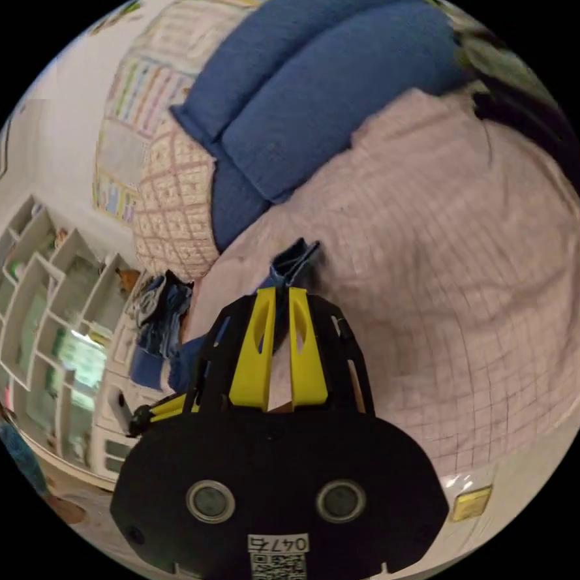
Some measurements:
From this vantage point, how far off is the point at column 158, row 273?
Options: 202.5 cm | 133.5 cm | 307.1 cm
133.5 cm
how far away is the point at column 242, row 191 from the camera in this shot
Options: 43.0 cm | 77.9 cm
77.9 cm
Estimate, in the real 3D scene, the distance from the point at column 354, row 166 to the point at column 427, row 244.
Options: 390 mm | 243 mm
390 mm
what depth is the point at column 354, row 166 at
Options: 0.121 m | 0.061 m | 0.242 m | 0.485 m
0.485 m
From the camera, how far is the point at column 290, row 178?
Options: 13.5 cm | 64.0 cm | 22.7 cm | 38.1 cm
64.0 cm
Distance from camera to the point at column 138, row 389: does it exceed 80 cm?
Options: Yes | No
Yes
